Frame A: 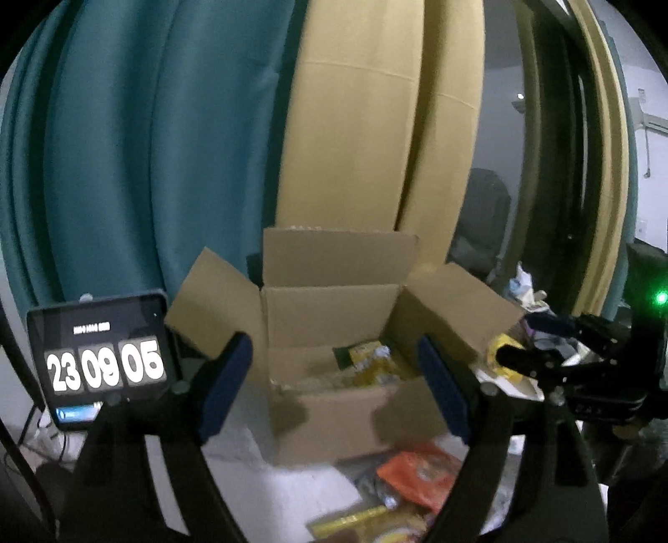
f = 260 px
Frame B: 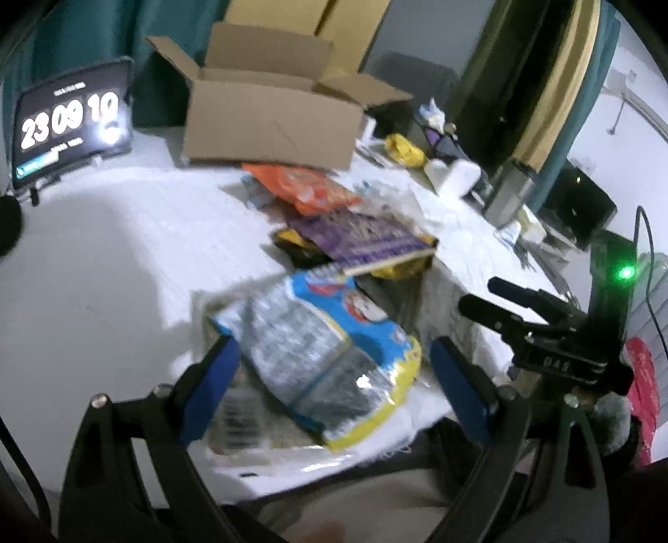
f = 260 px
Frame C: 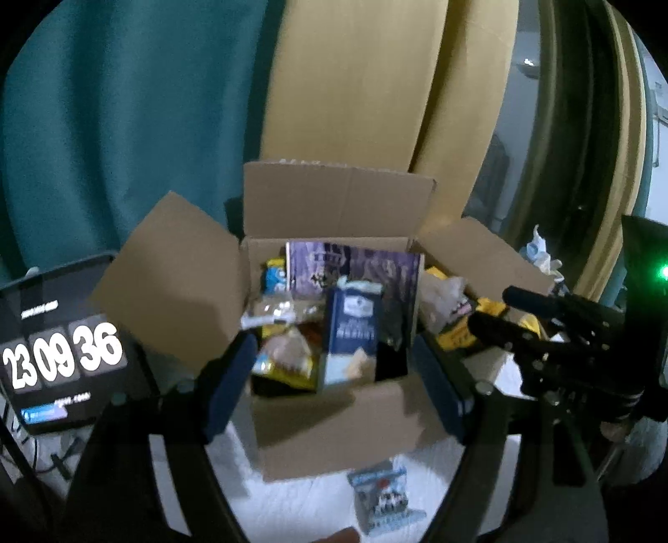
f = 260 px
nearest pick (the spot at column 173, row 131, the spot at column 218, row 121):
spot at column 173, row 131
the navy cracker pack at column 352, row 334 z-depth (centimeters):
21.6
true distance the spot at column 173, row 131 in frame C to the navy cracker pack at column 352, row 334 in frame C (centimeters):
27.3
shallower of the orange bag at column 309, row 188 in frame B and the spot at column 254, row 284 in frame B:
spot at column 254, row 284 in frame B
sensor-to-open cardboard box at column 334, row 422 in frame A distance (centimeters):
22.8
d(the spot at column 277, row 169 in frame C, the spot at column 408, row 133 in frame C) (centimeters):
16.9
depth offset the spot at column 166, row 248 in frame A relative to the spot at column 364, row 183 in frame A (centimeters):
-8.5
